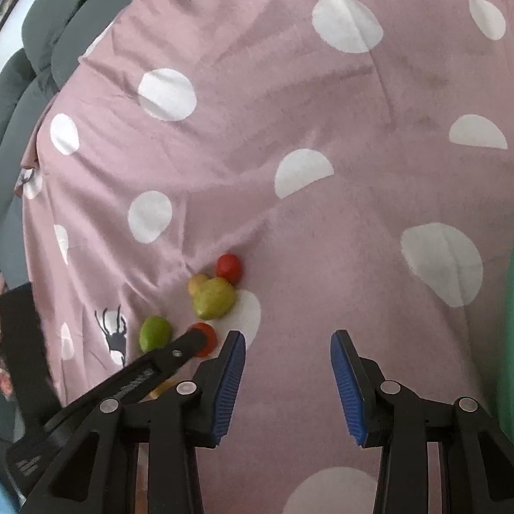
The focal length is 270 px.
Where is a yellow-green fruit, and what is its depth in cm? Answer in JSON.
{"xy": [214, 299], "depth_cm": 23.0}
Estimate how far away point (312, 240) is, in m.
0.228
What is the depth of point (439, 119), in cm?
22.7
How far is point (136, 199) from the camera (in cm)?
30.4
